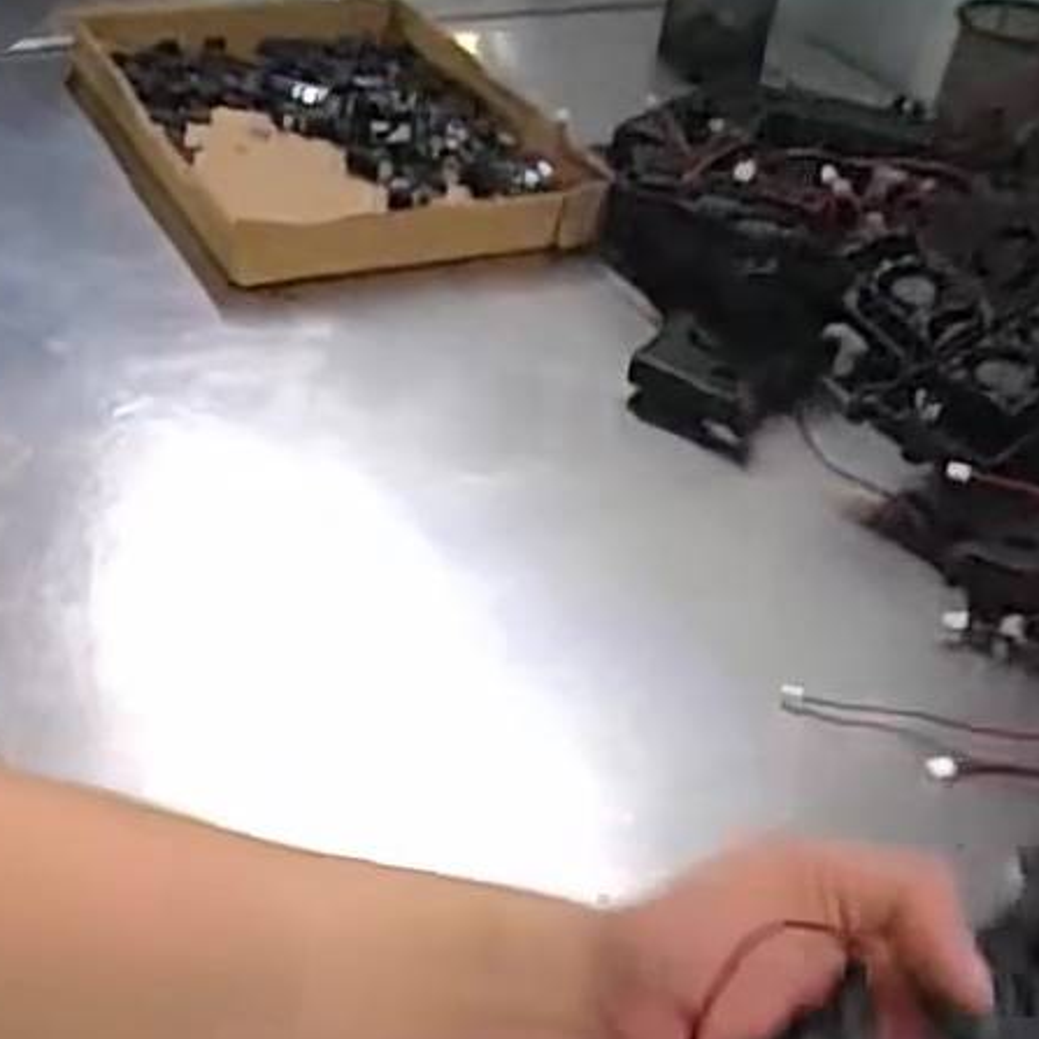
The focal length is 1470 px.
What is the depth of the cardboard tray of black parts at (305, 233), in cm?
91.5
